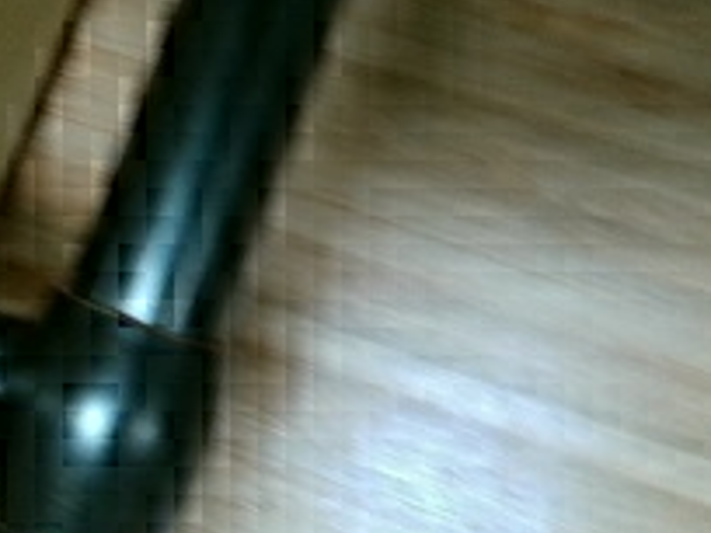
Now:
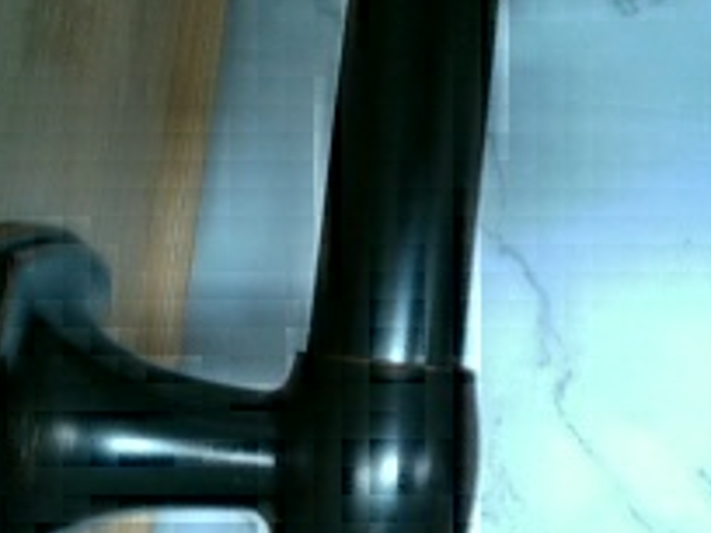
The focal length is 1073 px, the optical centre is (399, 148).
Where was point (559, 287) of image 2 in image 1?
out of view
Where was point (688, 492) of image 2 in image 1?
out of view
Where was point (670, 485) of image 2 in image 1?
out of view
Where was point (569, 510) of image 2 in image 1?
out of view
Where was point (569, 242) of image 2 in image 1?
out of view
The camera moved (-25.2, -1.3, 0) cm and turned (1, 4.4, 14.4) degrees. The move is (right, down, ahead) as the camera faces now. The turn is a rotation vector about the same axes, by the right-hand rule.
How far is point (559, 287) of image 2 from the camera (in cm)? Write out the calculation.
Match in image 1: out of view, so can't triangulate
Estimated depth ~ 22.5 cm
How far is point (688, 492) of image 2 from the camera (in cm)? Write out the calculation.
Match in image 1: out of view, so can't triangulate
Estimated depth ~ 21.8 cm
